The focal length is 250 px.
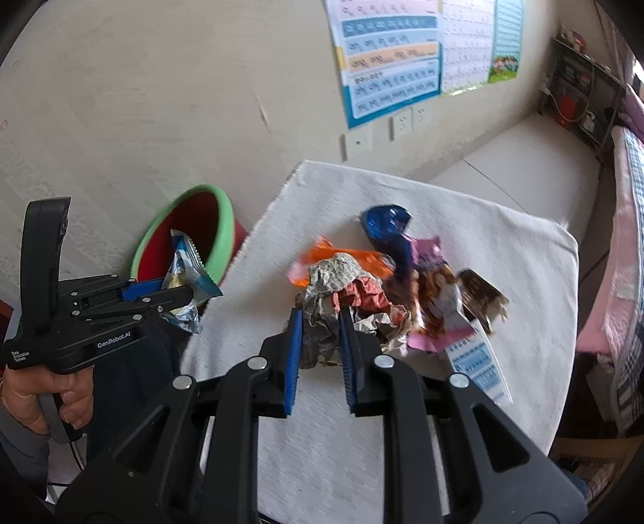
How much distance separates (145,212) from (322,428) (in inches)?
20.15

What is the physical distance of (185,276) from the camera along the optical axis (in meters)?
0.18

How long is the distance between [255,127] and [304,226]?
25.5cm

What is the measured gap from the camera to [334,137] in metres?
0.57

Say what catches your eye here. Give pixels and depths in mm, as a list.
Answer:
- worktop (503,249): 289 mm
- crumpled paper wad (342,290): 128 mm

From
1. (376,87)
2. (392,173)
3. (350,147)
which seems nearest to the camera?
(376,87)

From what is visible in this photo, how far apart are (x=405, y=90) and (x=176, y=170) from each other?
618 millimetres

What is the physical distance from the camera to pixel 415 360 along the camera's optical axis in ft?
0.81

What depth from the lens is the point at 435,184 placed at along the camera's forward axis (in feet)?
3.07

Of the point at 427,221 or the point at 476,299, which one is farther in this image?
the point at 427,221

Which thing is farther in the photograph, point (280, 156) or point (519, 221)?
point (280, 156)

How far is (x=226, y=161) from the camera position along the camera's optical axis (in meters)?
0.47

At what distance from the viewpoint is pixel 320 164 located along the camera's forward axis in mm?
436

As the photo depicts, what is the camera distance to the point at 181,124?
0.36m

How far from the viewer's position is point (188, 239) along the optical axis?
0.624 ft

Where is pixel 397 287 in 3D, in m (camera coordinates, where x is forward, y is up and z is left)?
(0.267, -0.039, -0.087)

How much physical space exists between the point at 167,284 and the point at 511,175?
1.34 metres

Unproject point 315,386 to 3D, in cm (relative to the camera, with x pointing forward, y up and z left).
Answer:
(25.6, -15.3, 0.5)
